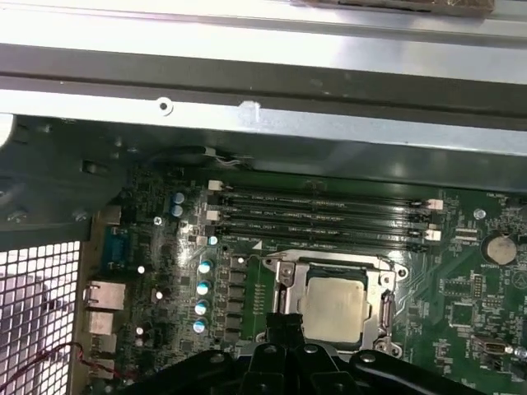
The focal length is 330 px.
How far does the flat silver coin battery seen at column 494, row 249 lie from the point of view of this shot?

about 22.4 cm

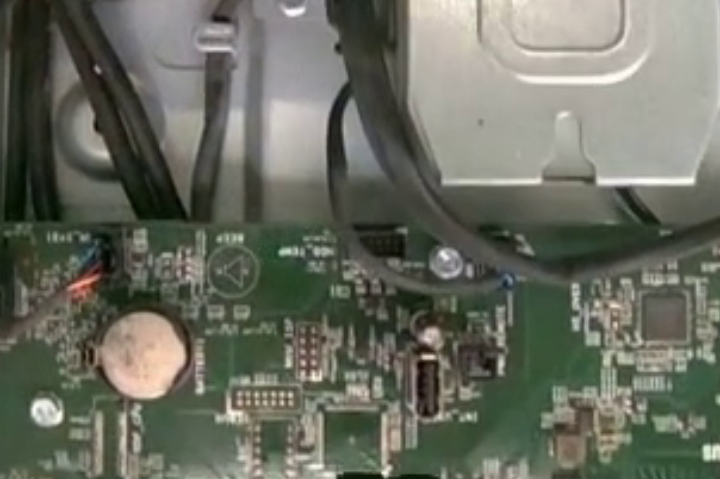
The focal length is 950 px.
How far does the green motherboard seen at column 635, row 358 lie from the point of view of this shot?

about 22.3 cm

